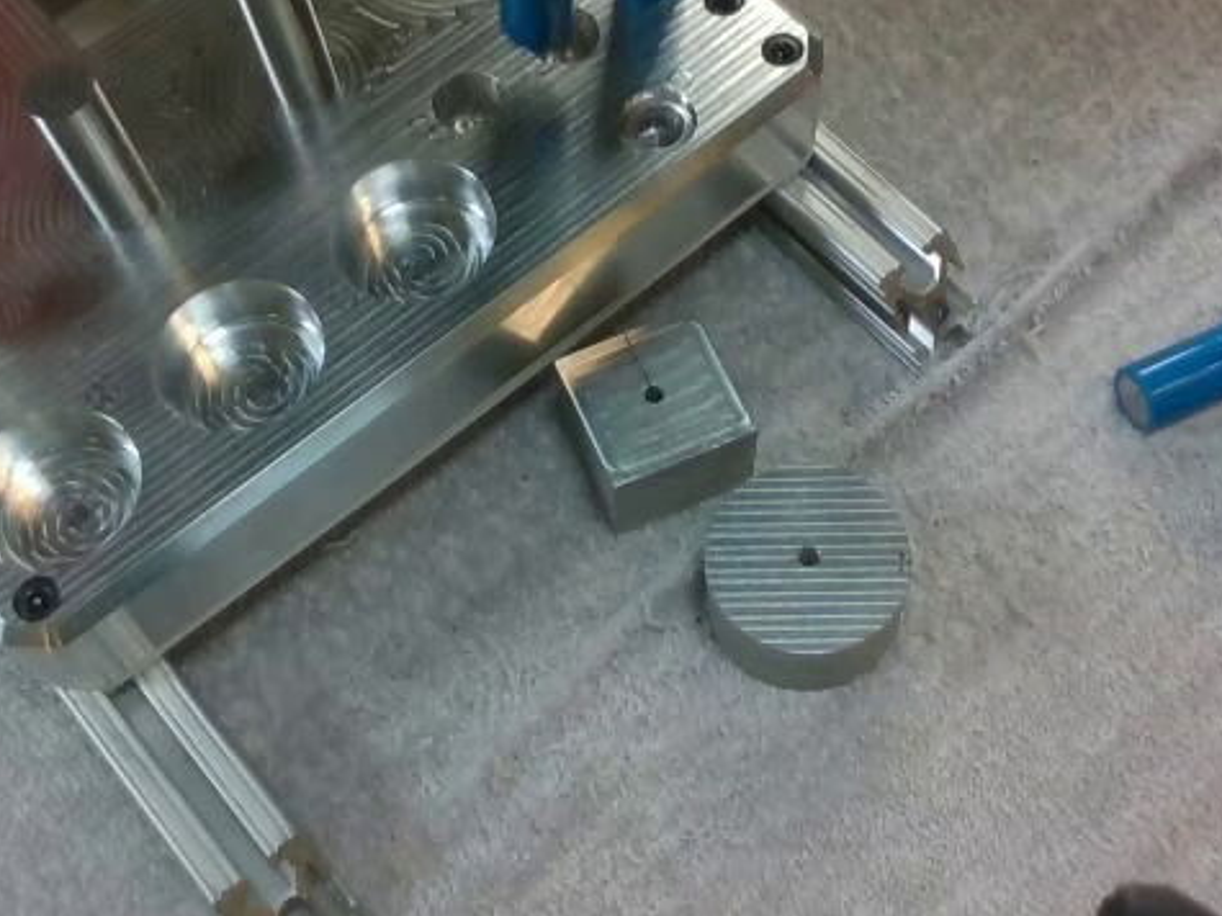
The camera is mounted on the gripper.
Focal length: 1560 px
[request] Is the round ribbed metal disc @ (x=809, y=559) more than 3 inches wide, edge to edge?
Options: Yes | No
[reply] No
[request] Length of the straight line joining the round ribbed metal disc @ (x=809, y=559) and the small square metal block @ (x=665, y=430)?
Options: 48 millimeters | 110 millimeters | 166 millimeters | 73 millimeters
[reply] 48 millimeters
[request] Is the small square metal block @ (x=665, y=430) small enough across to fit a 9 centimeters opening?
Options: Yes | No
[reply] Yes
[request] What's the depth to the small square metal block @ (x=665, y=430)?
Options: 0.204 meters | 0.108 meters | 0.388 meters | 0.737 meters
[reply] 0.388 meters
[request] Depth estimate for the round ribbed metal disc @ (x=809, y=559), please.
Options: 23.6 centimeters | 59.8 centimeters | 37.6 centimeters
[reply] 37.6 centimeters
